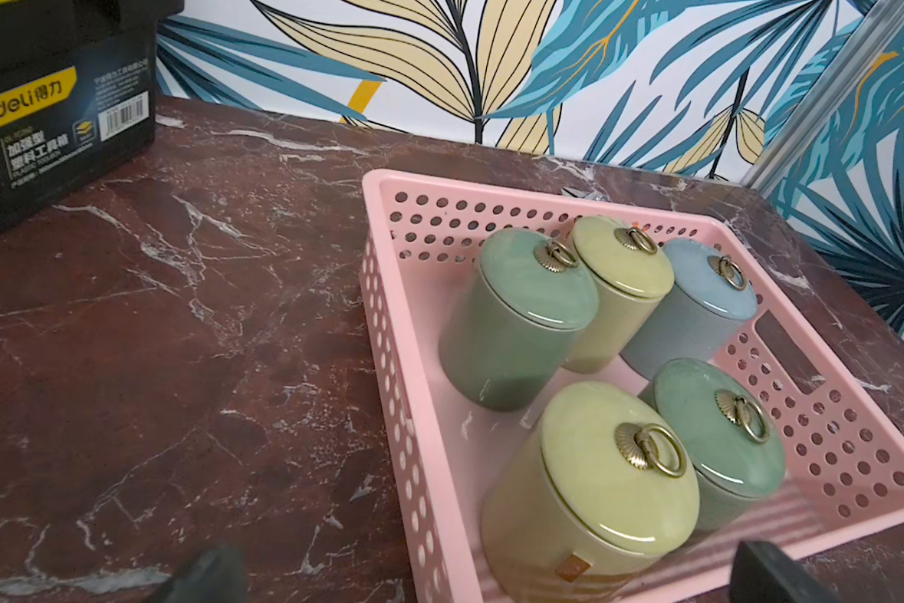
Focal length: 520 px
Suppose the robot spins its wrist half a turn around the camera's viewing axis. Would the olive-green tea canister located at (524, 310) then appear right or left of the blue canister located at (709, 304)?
right

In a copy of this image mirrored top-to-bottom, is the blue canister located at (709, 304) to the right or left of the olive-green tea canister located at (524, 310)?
right

